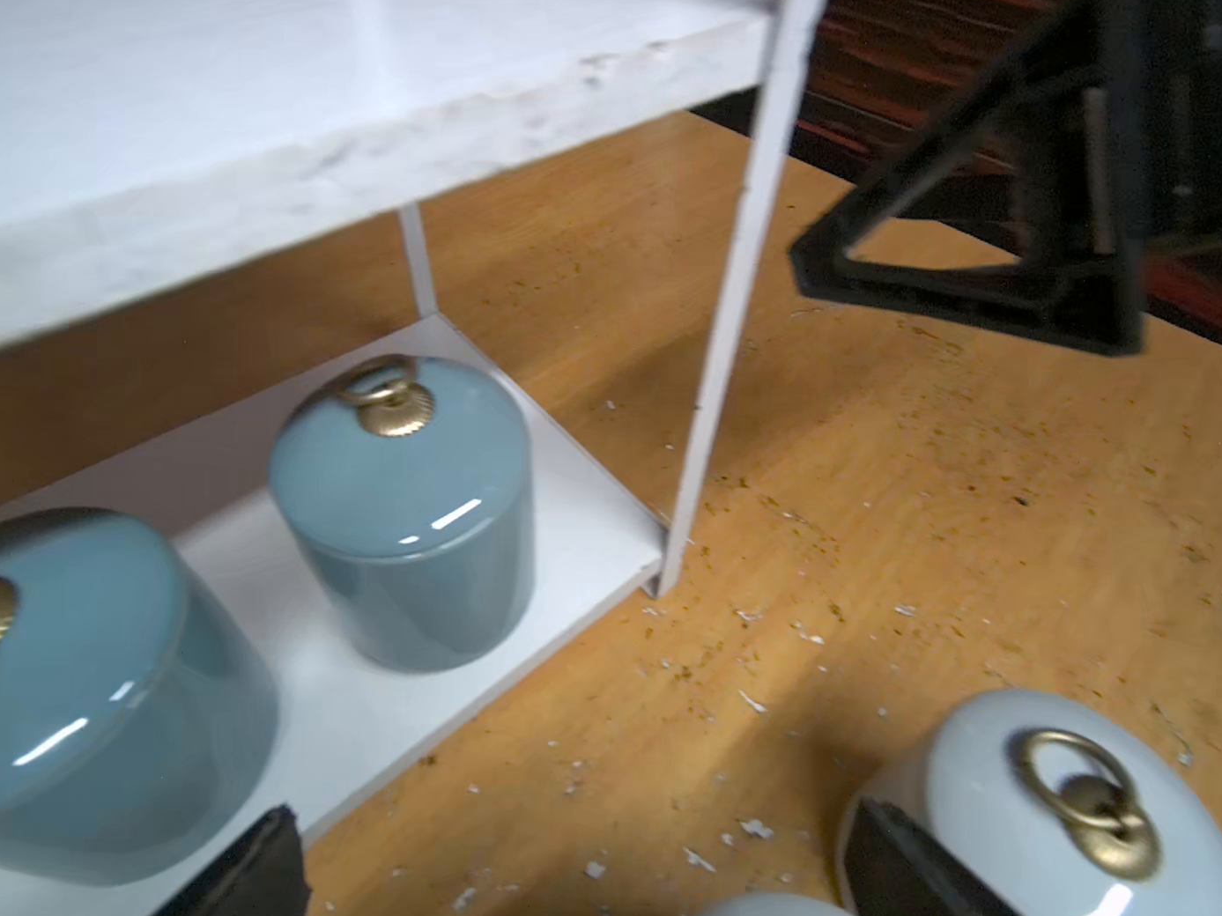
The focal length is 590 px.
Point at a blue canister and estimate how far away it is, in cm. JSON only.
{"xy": [398, 478], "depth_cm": 15.5}
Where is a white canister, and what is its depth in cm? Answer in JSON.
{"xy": [1050, 801], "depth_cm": 14.1}
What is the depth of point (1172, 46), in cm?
9.7
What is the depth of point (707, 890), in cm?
20.7
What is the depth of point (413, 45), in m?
0.099
